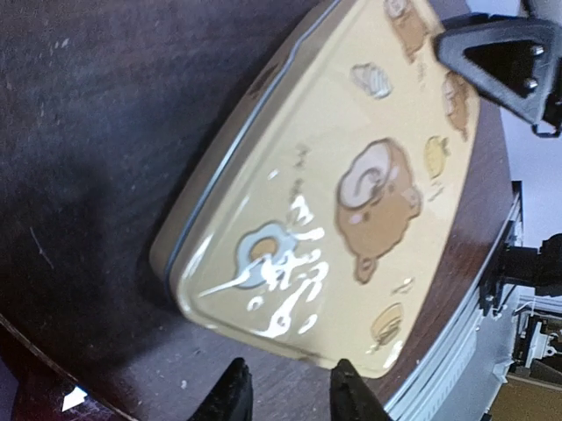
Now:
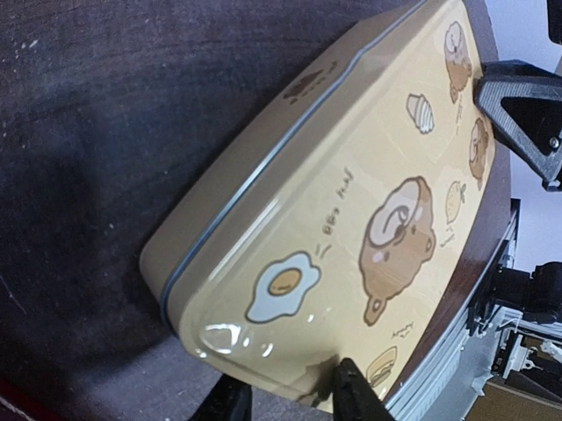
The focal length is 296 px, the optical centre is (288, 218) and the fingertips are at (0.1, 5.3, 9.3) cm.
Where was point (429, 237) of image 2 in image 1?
[412, 194]
